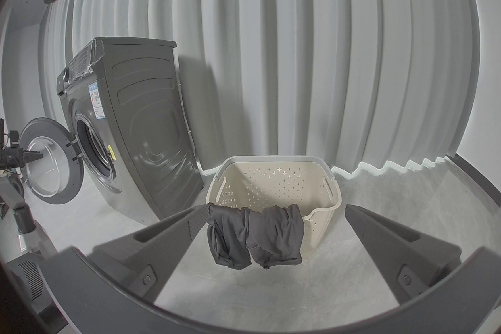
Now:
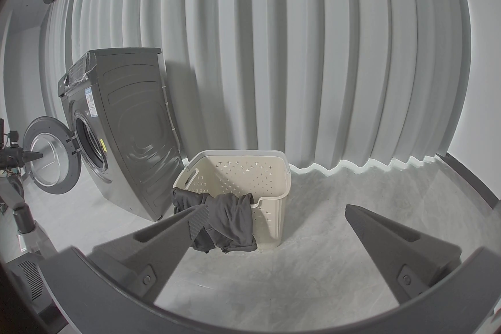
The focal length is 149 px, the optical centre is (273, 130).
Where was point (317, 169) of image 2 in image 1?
[337, 173]
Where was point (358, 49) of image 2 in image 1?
[382, 52]
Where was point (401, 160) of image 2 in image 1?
[416, 162]
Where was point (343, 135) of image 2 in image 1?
[365, 137]
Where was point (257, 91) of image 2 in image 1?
[281, 91]
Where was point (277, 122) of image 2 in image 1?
[301, 124]
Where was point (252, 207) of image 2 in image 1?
[303, 220]
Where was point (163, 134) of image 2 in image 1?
[179, 138]
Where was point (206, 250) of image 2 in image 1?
[243, 267]
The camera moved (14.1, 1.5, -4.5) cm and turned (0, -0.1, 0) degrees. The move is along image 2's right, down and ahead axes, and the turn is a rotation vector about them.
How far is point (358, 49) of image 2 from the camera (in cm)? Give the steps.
Same point in image 1: (382, 52)
Lens distortion: too large to triangulate
Depth ≈ 73.5 cm
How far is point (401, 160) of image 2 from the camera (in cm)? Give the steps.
Same point in image 1: (416, 162)
Lens distortion: too large to triangulate
Depth ≈ 95.2 cm
